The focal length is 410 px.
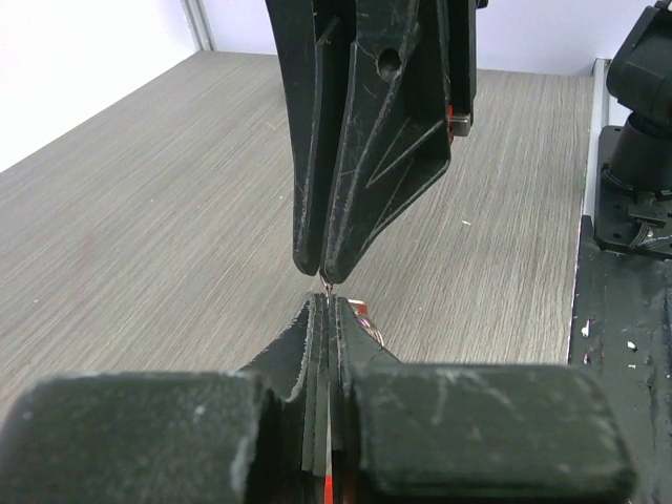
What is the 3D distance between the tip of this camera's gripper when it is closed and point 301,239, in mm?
28

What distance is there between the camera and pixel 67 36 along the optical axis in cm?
61.9

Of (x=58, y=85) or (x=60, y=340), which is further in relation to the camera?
(x=58, y=85)

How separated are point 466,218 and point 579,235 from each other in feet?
0.320

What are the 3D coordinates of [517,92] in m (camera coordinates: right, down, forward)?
(0.247, -0.221, 0.561)

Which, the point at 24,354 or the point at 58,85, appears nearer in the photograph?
the point at 24,354

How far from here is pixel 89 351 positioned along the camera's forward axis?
329mm

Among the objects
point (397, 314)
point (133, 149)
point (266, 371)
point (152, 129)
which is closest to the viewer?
point (266, 371)

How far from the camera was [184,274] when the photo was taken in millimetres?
379

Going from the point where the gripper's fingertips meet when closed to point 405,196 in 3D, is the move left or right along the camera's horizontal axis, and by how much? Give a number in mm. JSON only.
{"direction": "right", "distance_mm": 33}

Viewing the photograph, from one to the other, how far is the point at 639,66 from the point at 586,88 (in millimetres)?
269

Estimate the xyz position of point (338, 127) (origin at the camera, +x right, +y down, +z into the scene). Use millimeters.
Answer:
(1, -49, 159)

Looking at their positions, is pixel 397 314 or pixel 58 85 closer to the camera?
pixel 397 314

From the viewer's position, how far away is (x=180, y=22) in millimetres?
795

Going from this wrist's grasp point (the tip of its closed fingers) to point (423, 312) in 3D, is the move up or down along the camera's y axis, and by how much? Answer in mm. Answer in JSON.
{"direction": "down", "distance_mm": 27}

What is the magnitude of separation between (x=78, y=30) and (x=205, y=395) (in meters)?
0.799

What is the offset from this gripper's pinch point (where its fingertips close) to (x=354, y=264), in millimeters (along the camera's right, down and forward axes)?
(10, -14, 13)

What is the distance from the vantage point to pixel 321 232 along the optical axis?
0.164 m

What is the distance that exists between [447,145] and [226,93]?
0.568 metres

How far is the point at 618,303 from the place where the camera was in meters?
0.308

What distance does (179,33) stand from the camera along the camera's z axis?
79.8 centimetres

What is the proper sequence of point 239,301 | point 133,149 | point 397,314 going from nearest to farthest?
point 397,314 → point 239,301 → point 133,149

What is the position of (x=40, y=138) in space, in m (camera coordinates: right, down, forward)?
(-0.440, -0.172, 0.605)

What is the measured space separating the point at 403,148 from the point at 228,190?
33.7 centimetres

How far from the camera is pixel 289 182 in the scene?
0.464 metres

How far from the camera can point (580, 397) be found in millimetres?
33

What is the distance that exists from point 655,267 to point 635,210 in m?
0.057
